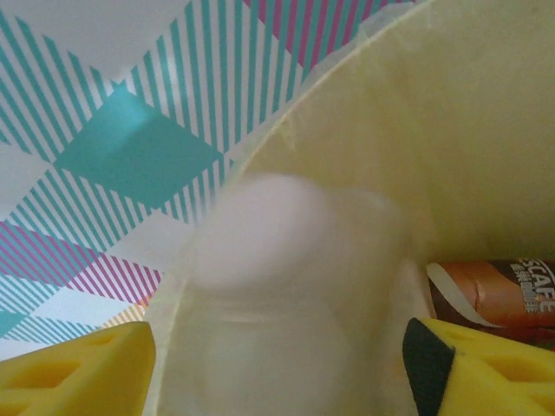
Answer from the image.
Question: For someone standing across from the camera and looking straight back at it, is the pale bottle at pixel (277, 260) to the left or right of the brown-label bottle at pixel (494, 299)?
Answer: right

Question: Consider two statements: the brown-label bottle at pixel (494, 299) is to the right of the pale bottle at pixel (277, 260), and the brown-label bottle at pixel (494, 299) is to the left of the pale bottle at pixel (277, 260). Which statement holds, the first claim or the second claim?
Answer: the first claim

